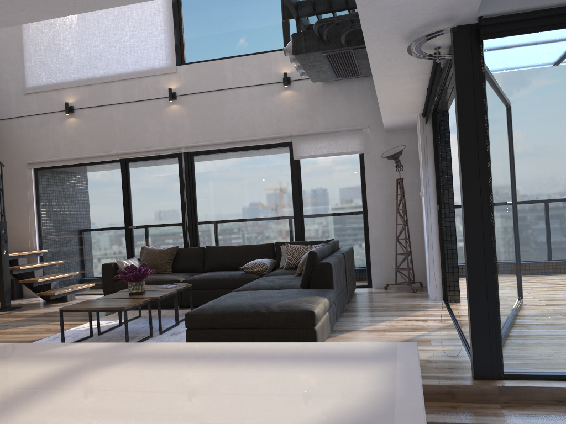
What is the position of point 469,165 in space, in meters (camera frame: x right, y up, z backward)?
(1.07, 0.31, -2.82)

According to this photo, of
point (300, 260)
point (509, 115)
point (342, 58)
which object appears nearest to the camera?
point (509, 115)

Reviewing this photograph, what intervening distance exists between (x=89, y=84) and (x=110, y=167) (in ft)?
4.24

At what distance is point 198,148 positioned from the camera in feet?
23.1

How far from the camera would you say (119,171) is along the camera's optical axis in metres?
7.44

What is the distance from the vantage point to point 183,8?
281 inches

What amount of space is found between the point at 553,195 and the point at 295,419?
2.55 m

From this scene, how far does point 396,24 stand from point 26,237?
7.03 metres

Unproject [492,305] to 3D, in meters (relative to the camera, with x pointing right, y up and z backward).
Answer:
(1.20, -0.49, -2.81)

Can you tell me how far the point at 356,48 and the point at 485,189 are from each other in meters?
2.10

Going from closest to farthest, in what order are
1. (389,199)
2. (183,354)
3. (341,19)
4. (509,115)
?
1. (183,354)
2. (509,115)
3. (341,19)
4. (389,199)

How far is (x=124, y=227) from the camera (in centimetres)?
743

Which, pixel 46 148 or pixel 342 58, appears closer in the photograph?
pixel 342 58

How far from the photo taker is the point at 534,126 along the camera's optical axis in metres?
2.77

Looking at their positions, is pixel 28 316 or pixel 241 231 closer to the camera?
pixel 28 316

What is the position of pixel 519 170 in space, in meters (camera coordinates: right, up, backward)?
(1.35, 0.28, -2.80)

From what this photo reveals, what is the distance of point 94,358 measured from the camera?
116cm

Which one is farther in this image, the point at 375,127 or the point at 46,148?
the point at 46,148

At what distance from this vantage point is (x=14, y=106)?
7.78m

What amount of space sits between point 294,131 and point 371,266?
82.9 inches

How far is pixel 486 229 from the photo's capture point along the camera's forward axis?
281 cm

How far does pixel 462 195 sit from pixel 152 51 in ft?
18.9

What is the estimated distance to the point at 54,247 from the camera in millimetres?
7736
